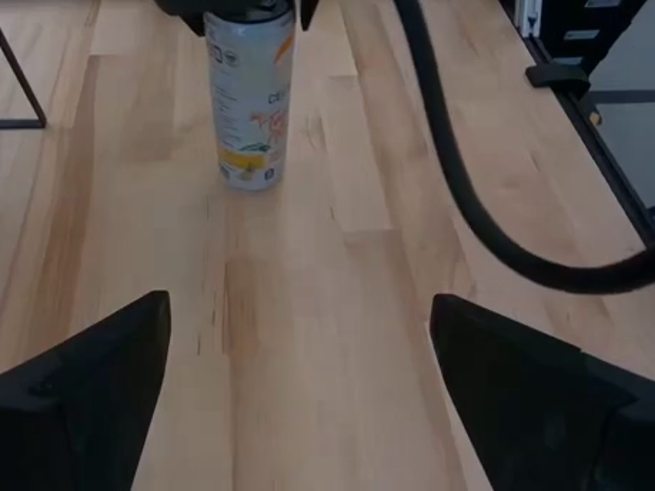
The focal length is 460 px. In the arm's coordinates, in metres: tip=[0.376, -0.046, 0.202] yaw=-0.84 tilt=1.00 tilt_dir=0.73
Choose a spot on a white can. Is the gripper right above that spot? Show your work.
White can: pixel (249, 106)
Where the gripper would land: (288, 481)
Gap right in the picture ≈ -0.026 m
Gap up in the picture ≈ 0.208 m
Picture right, in the arm's axes = (cos(yaw), sin(yaw)) = (cos(-0.84), sin(-0.84)) = (0.667, -0.745)
Picture up, in the arm's axes = (-sin(yaw), cos(yaw)) = (0.745, 0.667)
Move = gap right × picture right + gap up × picture up = -0.026 × (0.667, -0.745) + 0.208 × (0.745, 0.667) = (0.138, 0.158) m
New position = tip + move = (0.376, -0.046) + (0.138, 0.158) = (0.514, 0.112) m
Distance to move = √(0.138² + 0.158²) = 0.210 m
Lined up (within 0.02 m)? 0.210 ≥ 0.02, so no
